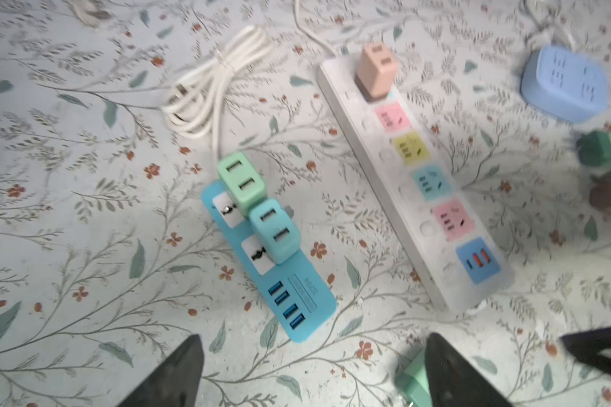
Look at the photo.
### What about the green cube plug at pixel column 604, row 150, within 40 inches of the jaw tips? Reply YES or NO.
YES

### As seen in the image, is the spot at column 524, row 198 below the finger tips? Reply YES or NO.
NO

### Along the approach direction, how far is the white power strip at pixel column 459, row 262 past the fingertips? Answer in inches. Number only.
5.4

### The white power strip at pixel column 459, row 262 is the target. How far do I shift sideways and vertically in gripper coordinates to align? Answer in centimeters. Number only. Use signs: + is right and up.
(14.2, -7.5)

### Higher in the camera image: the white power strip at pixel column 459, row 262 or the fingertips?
the white power strip at pixel column 459, row 262

